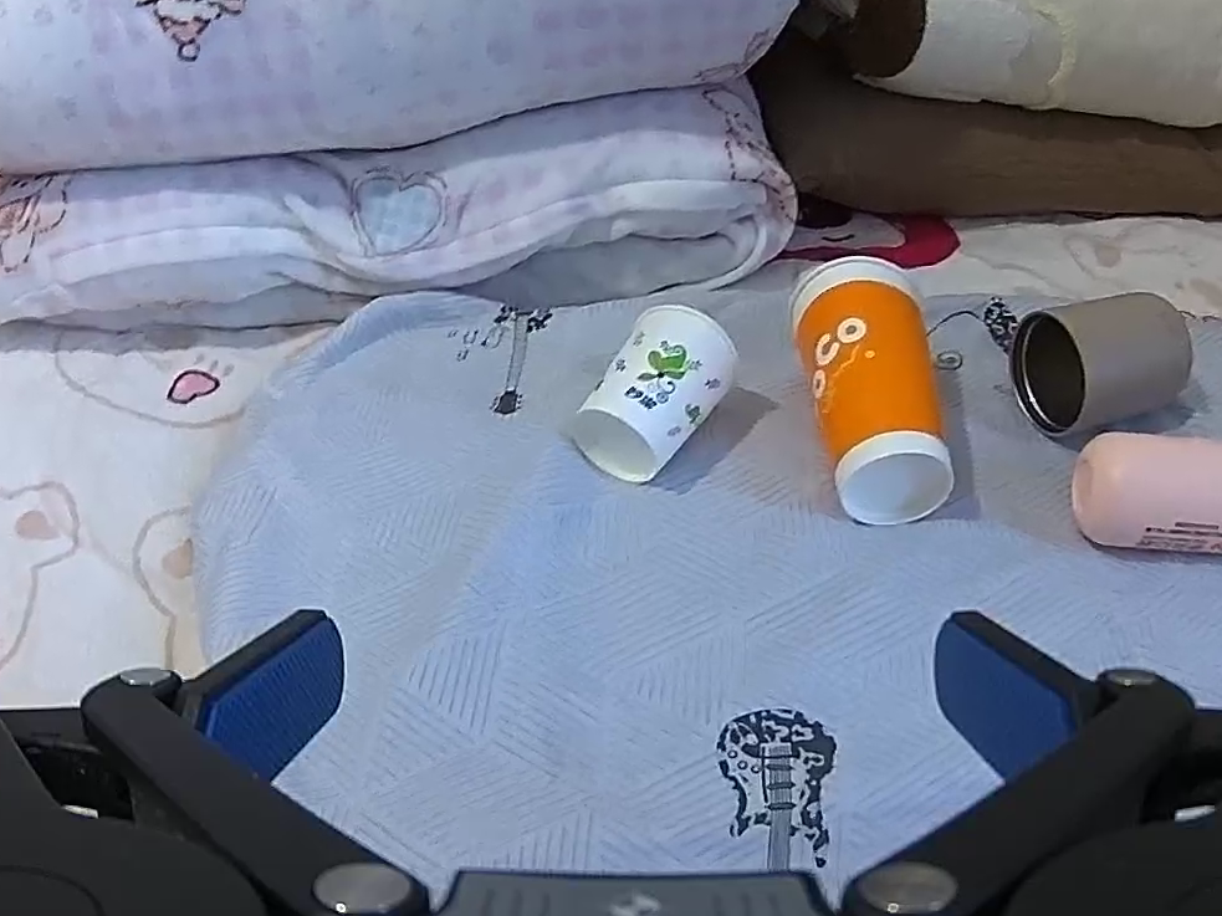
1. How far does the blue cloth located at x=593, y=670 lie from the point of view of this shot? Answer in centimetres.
39.6
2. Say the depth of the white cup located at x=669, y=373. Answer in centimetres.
47.5
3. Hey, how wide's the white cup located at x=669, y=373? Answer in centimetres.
5.7
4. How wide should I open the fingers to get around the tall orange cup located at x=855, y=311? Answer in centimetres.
6.5
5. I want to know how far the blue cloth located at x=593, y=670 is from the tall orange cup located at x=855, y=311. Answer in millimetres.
232
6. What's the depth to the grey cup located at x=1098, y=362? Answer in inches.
18.5
